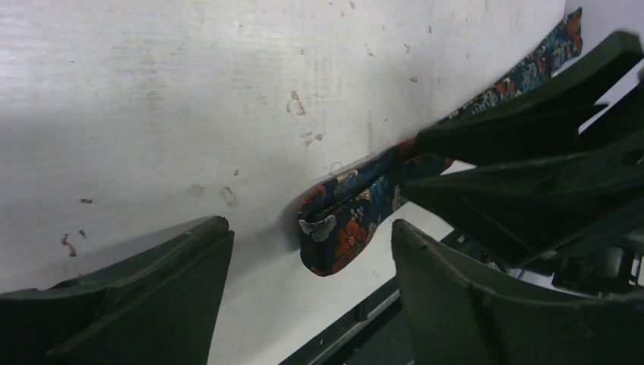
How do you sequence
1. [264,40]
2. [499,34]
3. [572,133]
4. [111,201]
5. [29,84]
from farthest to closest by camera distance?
[499,34]
[572,133]
[264,40]
[111,201]
[29,84]

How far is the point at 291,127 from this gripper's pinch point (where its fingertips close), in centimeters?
5.6

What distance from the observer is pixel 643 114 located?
0.15m

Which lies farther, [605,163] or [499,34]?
[499,34]

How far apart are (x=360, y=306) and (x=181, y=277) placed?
178 millimetres

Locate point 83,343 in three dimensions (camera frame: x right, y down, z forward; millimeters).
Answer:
(-43, 29, 60)

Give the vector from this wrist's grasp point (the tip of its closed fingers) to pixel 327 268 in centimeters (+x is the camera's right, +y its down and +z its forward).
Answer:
(0.9, 2.5, 2.2)

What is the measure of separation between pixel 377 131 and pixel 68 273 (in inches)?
7.29

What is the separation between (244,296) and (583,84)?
0.680ft

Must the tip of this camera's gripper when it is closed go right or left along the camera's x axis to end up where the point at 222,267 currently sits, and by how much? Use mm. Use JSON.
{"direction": "left", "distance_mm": 35}

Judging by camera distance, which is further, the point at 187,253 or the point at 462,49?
the point at 462,49

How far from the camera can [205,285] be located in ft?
0.38

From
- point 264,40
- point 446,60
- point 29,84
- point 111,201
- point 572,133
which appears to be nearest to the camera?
point 29,84

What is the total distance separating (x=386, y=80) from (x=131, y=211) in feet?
0.58

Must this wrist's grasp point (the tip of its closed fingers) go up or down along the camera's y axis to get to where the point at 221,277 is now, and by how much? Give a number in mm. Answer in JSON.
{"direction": "down", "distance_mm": 21}

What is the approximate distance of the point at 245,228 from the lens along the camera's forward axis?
16.4cm

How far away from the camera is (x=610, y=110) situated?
16.8 cm

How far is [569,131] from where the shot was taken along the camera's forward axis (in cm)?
19.0

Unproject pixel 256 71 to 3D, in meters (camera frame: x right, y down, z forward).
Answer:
(-0.030, -0.054, 0.155)

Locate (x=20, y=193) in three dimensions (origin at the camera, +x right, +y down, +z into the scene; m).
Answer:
(-0.094, 0.002, 0.102)

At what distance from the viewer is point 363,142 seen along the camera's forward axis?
22.0 centimetres

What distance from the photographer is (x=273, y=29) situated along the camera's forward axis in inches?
6.22

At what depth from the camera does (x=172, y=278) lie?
9.2cm

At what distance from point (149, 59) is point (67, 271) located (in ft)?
0.27

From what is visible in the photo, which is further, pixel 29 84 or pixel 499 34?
pixel 499 34

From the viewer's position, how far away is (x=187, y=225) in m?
0.14

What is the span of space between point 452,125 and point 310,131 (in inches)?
3.85
